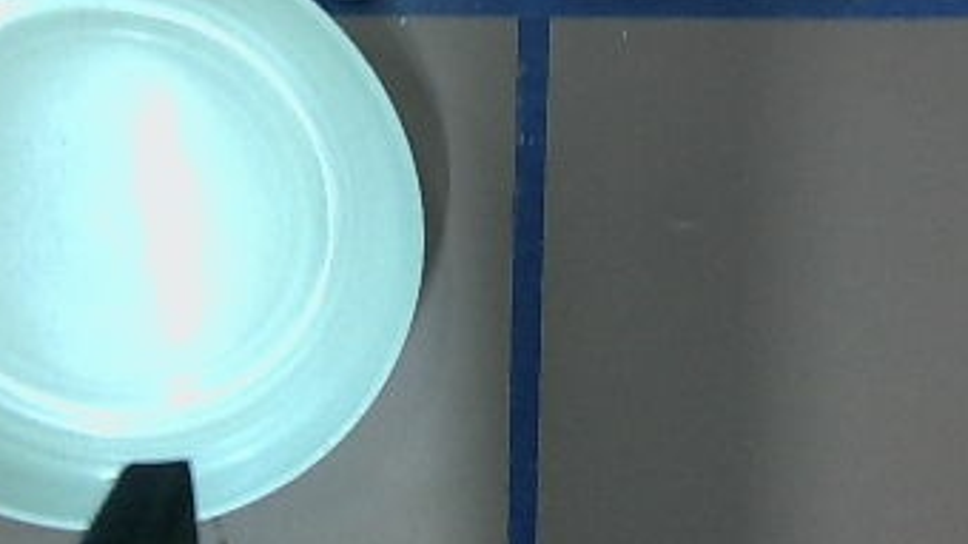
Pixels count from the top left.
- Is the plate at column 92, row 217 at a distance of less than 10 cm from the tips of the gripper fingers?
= No.
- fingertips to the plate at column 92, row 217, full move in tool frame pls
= Left by 14.5 cm; down by 3.2 cm; forward by 25.7 cm.
